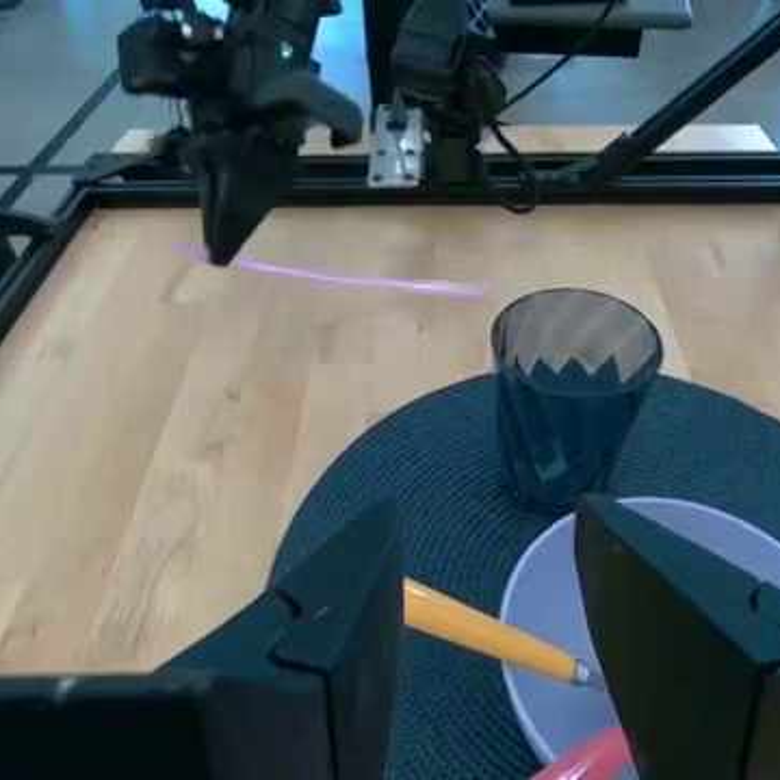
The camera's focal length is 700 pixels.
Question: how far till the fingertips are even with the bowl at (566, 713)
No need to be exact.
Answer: ~5 inches.

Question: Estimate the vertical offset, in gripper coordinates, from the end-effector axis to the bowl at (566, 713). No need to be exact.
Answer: Down by 7 inches.

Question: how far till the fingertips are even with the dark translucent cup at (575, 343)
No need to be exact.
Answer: ~12 inches.

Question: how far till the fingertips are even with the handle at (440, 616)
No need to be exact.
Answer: ~4 inches.

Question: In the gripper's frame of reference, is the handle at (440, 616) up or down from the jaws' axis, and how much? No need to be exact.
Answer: Down by 4 inches.

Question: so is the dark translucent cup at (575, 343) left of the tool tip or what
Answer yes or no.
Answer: No.

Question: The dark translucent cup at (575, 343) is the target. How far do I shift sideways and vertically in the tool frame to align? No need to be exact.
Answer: Right by 3 inches; down by 2 inches.

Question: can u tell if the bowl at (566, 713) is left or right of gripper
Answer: Right.

